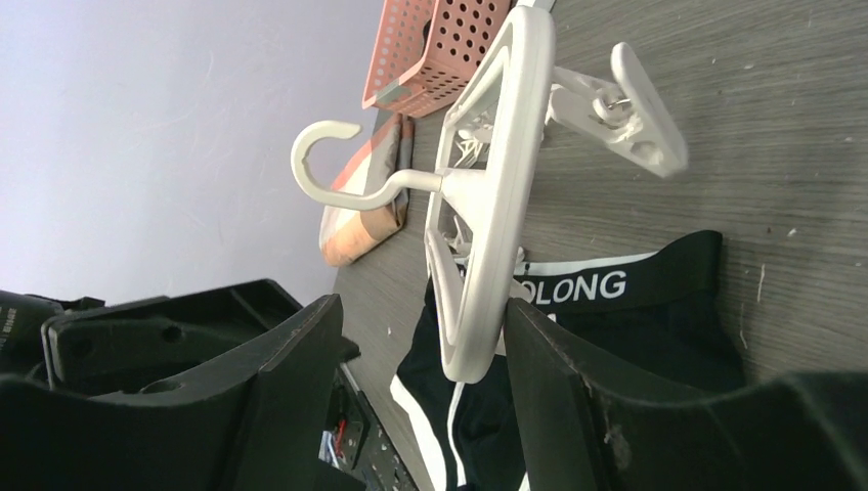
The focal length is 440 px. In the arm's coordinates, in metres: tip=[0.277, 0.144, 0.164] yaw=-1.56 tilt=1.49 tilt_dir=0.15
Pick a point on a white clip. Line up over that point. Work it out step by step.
White clip: at (586, 109)
Where the gripper would land: (689, 364)
Gap right in the image: about 0.033 m (as if seen from straight overhead; perspective puts the point's pixel left of the landing spot)
Gap up in the image: about 0.101 m
Image right, in the arm's axes = (cos(yaw), sin(yaw)) = (cos(-1.56), sin(-1.56)) = (0.011, -1.000)
Image up, in the arm's axes = (-sin(yaw), cos(yaw)) = (1.000, 0.011)
Move = gap right * image right + gap up * image up = 0.033 * (0.011, -1.000) + 0.101 * (1.000, 0.011) = (0.101, -0.032) m
Goal = tip + move = (0.277, 0.144) + (0.101, -0.032) = (0.378, 0.112) m
Distance to move = sqrt(0.101^2 + (-0.032)^2) = 0.106 m
Lined up before the move (within 0.02 m)? 0.106 >= 0.02, so no
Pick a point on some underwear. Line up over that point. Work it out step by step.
Underwear: at (631, 302)
Where the gripper would land: (689, 364)
Gap right in the image: about -0.024 m
Gap up in the image: about 0.043 m
Image right, in the arm's axes = (cos(yaw), sin(yaw)) = (cos(-1.56), sin(-1.56)) = (0.011, -1.000)
Image up, in the arm's axes = (-sin(yaw), cos(yaw)) = (1.000, 0.011)
Move = gap right * image right + gap up * image up = -0.024 * (0.011, -1.000) + 0.043 * (1.000, 0.011) = (0.043, 0.024) m
Goal = tip + move = (0.277, 0.144) + (0.043, 0.024) = (0.320, 0.168) m
Distance to move = sqrt(0.043^2 + 0.024^2) = 0.049 m
Lined up before the move (within 0.02 m)? 0.049 >= 0.02, so no
